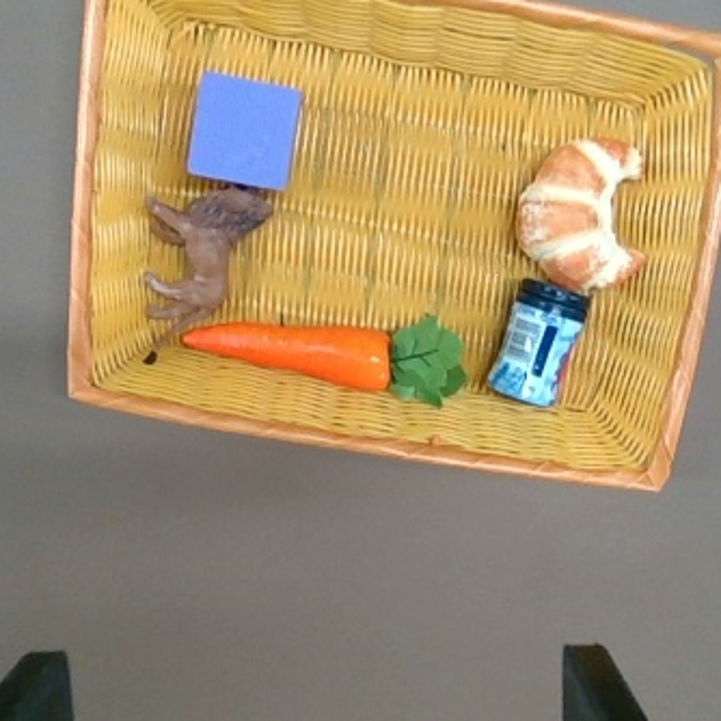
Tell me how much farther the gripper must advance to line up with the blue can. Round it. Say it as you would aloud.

fifteen inches

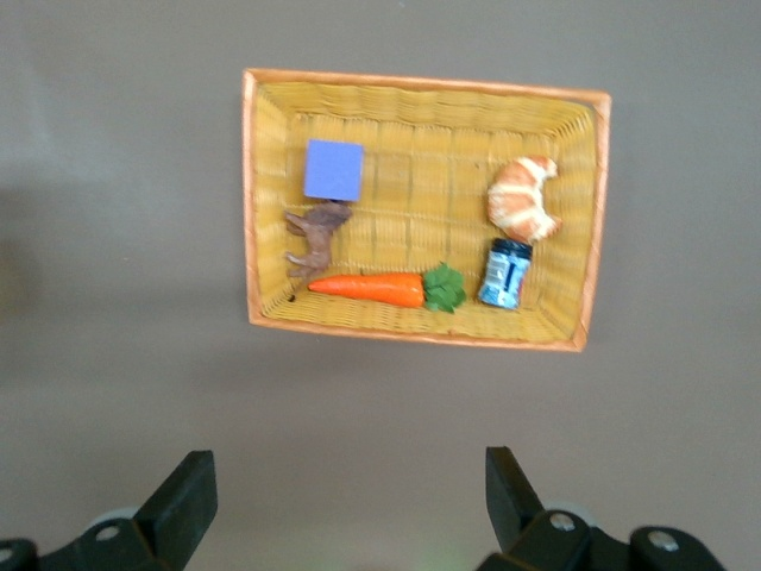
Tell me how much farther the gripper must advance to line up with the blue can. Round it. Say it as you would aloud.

fifteen inches

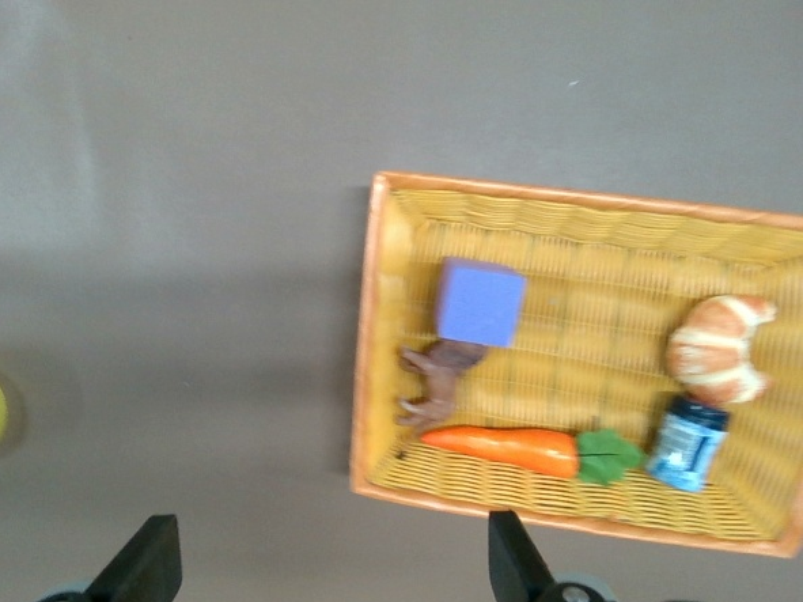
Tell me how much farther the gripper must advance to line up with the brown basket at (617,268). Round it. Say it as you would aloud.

thirteen inches

